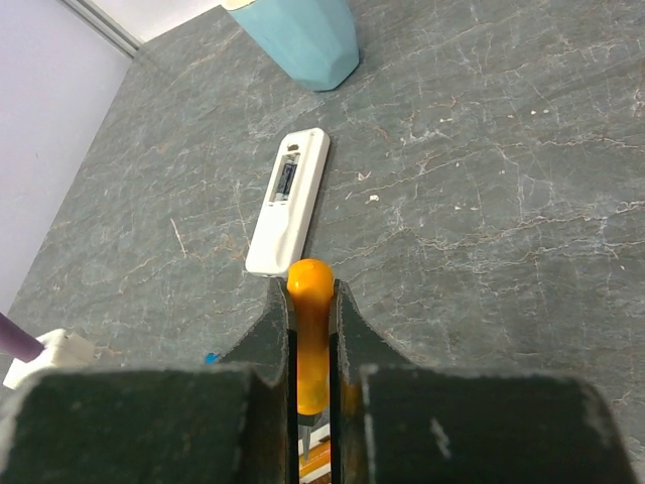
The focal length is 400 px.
Behind the blue cup near (302, 40), at a greater camera distance, sits the point at (156, 61), by 358 millimetres.
The Euclidean distance from the blue cup near (302, 40) to the point at (240, 33) measures 266 millimetres.
For the point at (126, 220) versus the point at (341, 194), the deeper object is the point at (126, 220).
The actual distance between the point at (126, 220) and the point at (156, 61) is close to 329 millimetres.
Between the point at (327, 204) and the point at (200, 179), the one that comes first in depth is the point at (327, 204).
When the point at (240, 33) and the point at (480, 88) are compared by distance to the camera, the closer is the point at (480, 88).
